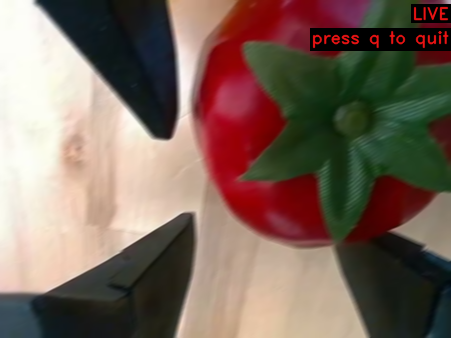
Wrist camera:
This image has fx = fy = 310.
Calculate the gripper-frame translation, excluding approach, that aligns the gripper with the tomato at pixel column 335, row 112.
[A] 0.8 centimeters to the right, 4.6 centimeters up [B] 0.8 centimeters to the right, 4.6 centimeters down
[A]
